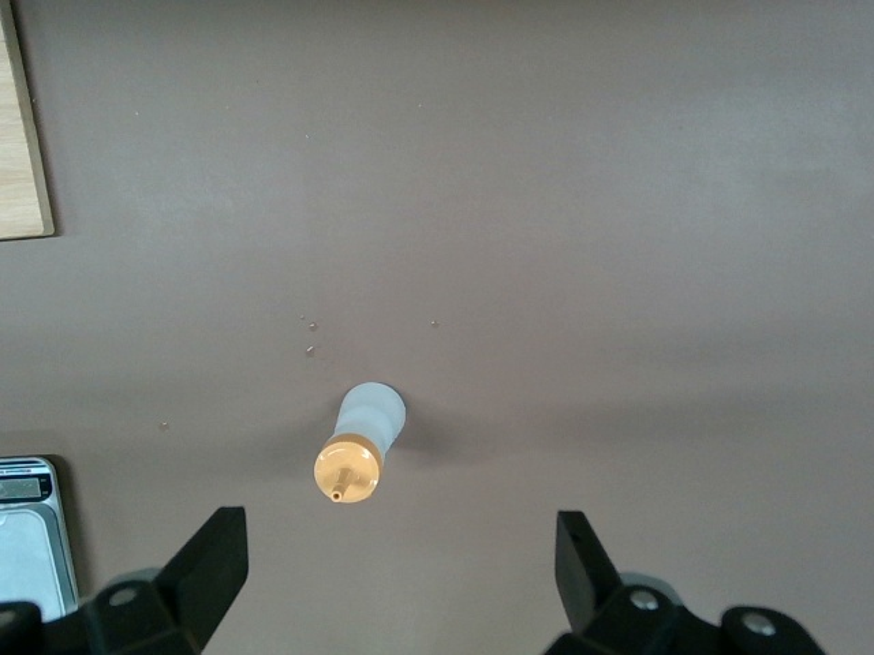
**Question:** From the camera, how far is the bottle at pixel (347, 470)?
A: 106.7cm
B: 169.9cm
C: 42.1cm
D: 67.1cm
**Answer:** C

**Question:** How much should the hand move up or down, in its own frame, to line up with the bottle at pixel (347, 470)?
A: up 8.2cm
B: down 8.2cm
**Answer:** B

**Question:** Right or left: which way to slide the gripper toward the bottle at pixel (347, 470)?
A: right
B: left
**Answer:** B

